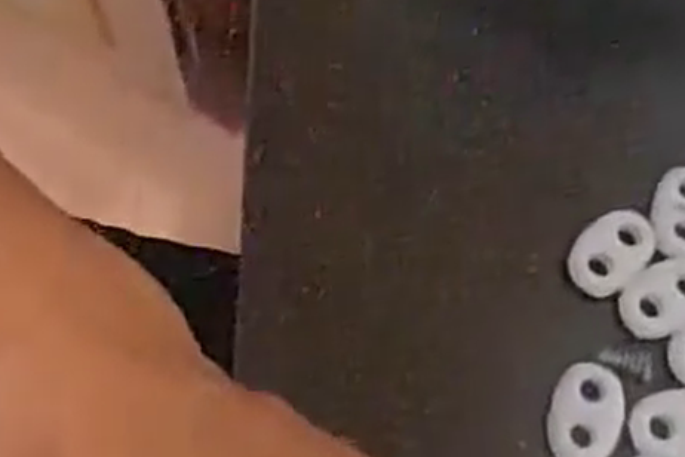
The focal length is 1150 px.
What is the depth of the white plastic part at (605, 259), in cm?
26.5
